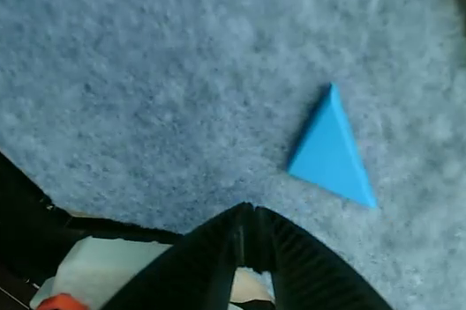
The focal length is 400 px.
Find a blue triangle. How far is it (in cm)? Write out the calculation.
Pixel: (333, 151)
Edge pixels: (286, 168), (355, 144)
Apparent size = √((355 − 286)² + (168 − 144)²) = 73 px
Real size ≈ 2.5 cm
Distance = focal length × real size ÷ apparent size = 400 × 2.5 ÷ 73 = 13.7 cm
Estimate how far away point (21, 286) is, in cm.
19.4
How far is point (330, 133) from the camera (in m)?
0.129
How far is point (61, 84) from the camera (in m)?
0.131
